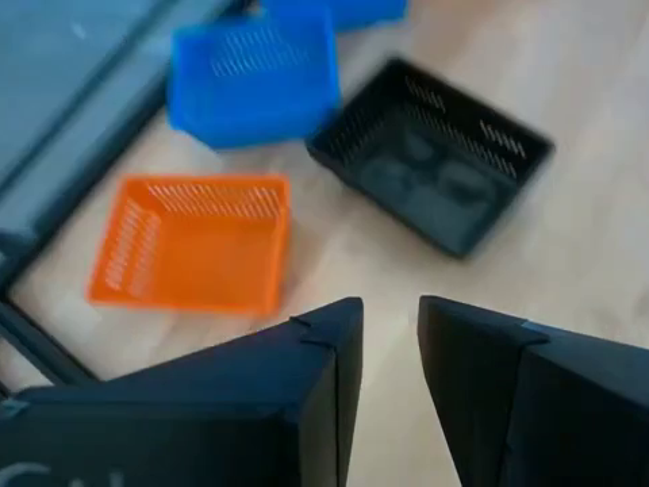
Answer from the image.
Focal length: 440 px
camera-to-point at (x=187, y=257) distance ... 410 millimeters
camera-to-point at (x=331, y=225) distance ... 380 millimeters
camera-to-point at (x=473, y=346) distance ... 74 millimeters
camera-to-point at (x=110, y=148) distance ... 473 millimeters
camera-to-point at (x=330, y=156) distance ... 371 millimeters
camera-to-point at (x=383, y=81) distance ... 370 millimeters
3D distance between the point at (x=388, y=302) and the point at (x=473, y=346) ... 277 millimeters
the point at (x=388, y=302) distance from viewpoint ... 348 millimeters
